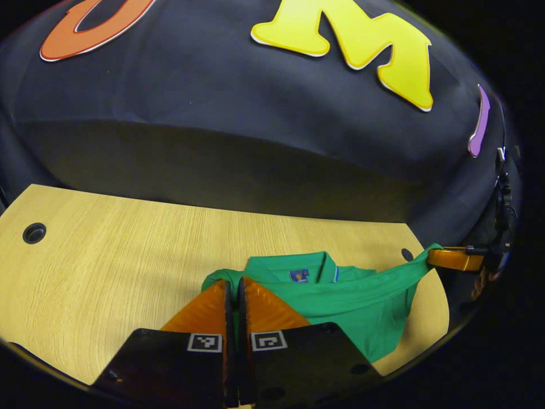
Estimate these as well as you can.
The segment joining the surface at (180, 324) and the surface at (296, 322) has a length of 0.059 meters.
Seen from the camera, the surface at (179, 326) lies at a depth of 0.062 meters.
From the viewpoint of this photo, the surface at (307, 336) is 0.056 meters away.
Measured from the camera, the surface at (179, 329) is 0.059 meters away.
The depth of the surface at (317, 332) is 0.058 meters.
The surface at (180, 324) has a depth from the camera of 0.064 meters.
